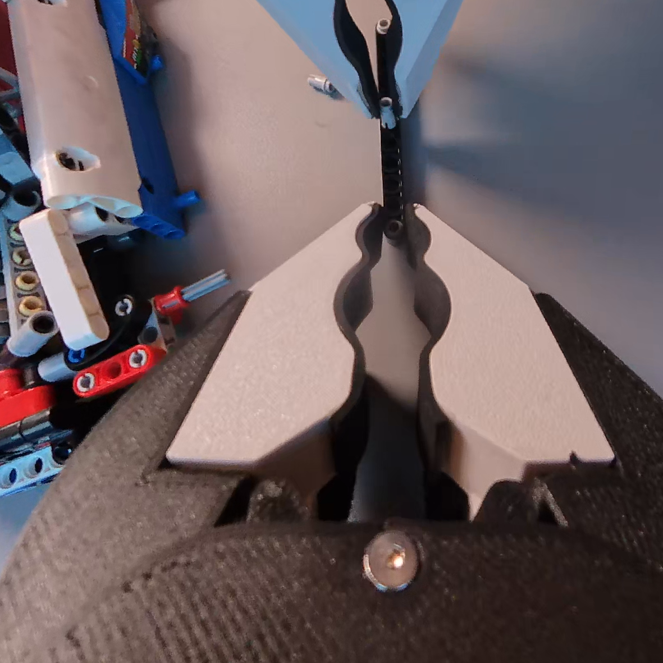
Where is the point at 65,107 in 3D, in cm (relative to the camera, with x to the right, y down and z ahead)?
(-7.7, -6.8, 13.6)

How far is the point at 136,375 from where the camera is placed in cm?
14.1

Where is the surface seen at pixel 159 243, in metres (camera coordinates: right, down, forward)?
(-0.061, -0.035, 0.175)

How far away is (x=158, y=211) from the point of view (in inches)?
6.12

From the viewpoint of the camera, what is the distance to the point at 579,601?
50 mm

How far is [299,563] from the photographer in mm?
56

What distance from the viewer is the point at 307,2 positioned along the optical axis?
0.099m

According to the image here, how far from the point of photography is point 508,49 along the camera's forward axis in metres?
0.146

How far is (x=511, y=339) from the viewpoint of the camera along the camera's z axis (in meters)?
0.082

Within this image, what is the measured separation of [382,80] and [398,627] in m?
0.153

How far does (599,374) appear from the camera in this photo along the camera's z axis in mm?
74

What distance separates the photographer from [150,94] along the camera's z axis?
0.180 meters

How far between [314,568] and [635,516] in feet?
0.133

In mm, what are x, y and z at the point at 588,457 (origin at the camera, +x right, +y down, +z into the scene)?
(37, 17, 64)
